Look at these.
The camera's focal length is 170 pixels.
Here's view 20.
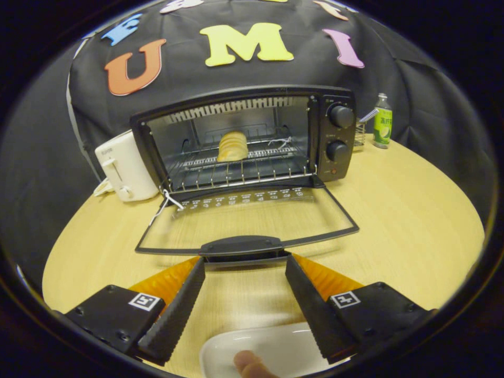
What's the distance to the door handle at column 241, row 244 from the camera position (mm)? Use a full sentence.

Along the camera's viewing axis, the door handle at column 241, row 244 is 156 millimetres out.

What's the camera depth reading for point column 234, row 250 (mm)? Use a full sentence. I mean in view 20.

The range from the camera to point column 234, row 250 is 150 millimetres.

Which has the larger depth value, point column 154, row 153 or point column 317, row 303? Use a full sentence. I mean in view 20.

Of the pair point column 154, row 153 and point column 317, row 303, the one farther out is point column 154, row 153.

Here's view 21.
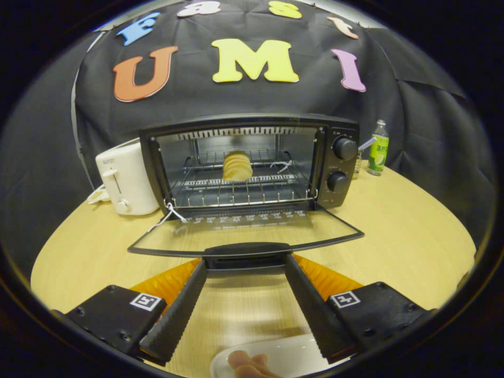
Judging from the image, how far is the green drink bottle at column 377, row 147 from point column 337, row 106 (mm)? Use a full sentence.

The segment joining the green drink bottle at column 377, row 147 and point column 337, row 106 has a length of 325 millimetres.

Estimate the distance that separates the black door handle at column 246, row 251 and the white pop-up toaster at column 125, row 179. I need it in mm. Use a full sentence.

The distance separating the black door handle at column 246, row 251 and the white pop-up toaster at column 125, row 179 is roughly 265 millimetres.

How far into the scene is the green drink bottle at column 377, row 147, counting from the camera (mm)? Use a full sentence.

The estimated depth of the green drink bottle at column 377, row 147 from the camera is 418 millimetres.

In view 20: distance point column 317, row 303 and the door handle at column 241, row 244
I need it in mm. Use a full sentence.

The vector from point column 317, row 303 to the door handle at column 241, row 244 has a length of 99 millimetres.

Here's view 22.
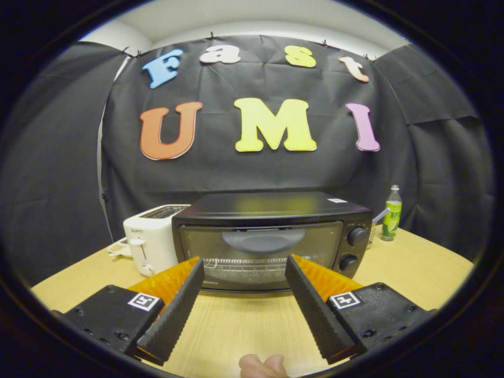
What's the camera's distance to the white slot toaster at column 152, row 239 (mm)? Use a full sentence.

The white slot toaster at column 152, row 239 lies at roughly 274 millimetres from the camera.

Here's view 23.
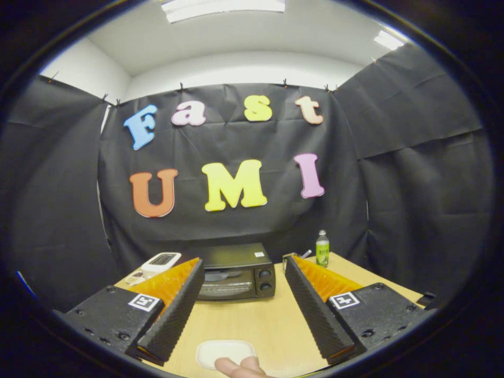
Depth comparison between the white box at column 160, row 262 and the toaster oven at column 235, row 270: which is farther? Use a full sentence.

Between the white box at column 160, row 262 and the toaster oven at column 235, row 270, the one lying at greater depth is the white box.

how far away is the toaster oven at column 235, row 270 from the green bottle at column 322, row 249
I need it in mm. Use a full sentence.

The direct distance between the green bottle at column 322, row 249 and the toaster oven at column 235, row 270 works out to 405 millimetres.

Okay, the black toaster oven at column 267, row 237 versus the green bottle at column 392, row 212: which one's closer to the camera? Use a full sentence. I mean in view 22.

When the black toaster oven at column 267, row 237 and the green bottle at column 392, row 212 are compared by distance to the camera, the closer is the black toaster oven.

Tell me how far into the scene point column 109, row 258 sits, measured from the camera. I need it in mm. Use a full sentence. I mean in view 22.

Point column 109, row 258 lies at roughly 338 millimetres from the camera.

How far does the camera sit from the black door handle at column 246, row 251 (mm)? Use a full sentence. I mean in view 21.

Seen from the camera, the black door handle at column 246, row 251 lies at a depth of 145 millimetres.

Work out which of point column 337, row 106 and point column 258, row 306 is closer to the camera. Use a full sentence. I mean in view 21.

Comparing point column 337, row 106 with point column 258, row 306, the nearer to the camera is point column 258, row 306.

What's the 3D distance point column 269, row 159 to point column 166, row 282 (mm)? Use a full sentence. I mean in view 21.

The distance from point column 269, row 159 to point column 166, row 282 is 394 millimetres.

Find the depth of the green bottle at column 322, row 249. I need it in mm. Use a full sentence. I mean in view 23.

Measured from the camera, the green bottle at column 322, row 249 is 658 millimetres away.

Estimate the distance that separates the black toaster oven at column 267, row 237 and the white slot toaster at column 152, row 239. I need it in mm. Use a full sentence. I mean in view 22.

distance from the black toaster oven at column 267, row 237 to the white slot toaster at column 152, row 239 is roughly 219 millimetres

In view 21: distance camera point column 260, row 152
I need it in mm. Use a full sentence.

Relative to the camera, point column 260, row 152 sits at a depth of 437 millimetres.

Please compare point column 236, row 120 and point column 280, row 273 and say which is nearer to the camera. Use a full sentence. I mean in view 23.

Between point column 236, row 120 and point column 280, row 273, the lens is nearest to point column 280, row 273.

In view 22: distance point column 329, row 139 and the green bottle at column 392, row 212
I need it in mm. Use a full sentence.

Measured point to point, point column 329, row 139 and the green bottle at column 392, row 212 are 457 millimetres apart.

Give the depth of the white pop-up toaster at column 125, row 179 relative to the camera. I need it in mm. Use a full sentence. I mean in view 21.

From where the picture was taken, the white pop-up toaster at column 125, row 179 is about 252 millimetres away.

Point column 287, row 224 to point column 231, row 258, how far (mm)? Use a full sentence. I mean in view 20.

The vector from point column 287, row 224 to point column 231, row 258 has a length of 102 millimetres.

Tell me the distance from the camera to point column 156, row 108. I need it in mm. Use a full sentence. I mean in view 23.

The camera's distance to point column 156, row 108 comes out to 1048 millimetres.

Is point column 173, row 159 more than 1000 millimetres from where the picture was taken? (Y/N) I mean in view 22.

N

